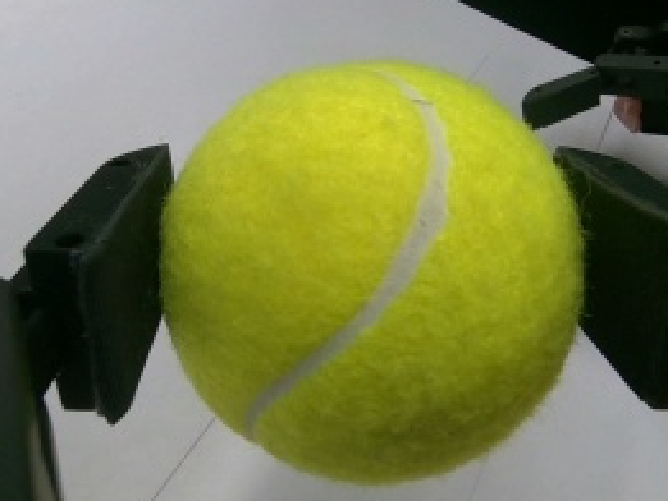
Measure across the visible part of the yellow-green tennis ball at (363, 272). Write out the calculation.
Physical span ~ 6.4 cm
Endpoints: (162, 272), (579, 272)
Span in pixels = 579 - 162 = 417 px
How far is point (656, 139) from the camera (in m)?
0.38
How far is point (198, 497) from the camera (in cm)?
17.9
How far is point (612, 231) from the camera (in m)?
0.09
